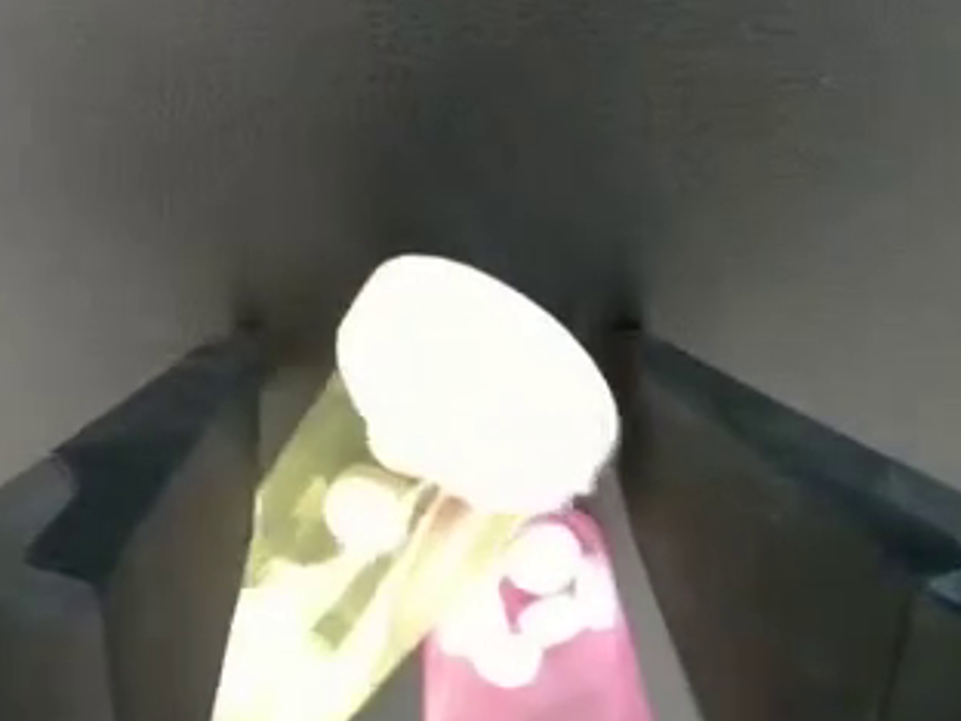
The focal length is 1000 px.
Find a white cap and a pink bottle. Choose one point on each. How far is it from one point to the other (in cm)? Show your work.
White cap: pixel (482, 395), depth ≈ 9.5 cm
Pink bottle: pixel (534, 697), depth ≈ 9.0 cm
Offset across the image ≈ 2.7 cm
Depth offset = 9.5 - 9.0 = 0.5 cm
Total distance = sqrt(offset across the image^2 + depth offset^2) = sqrt(2.7^2 + 0.5^2) = 2.7 cm
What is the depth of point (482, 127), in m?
0.101
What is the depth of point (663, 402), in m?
0.089
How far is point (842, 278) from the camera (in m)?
0.106
